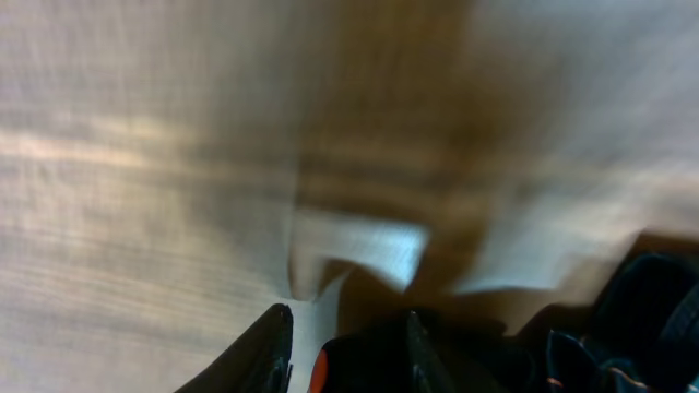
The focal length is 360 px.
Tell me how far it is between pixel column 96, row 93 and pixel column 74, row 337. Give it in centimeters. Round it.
Estimated: 11 centimeters.

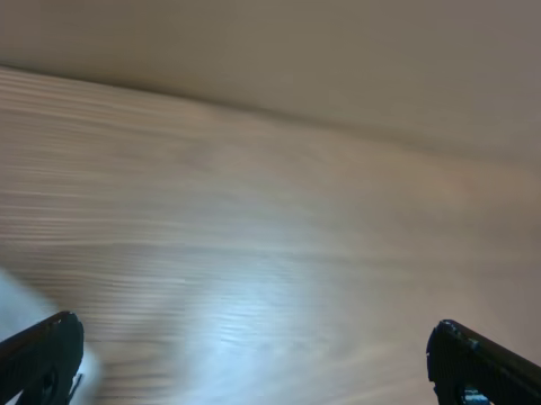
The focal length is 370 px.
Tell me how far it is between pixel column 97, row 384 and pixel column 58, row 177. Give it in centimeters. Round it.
Estimated: 19 centimeters.

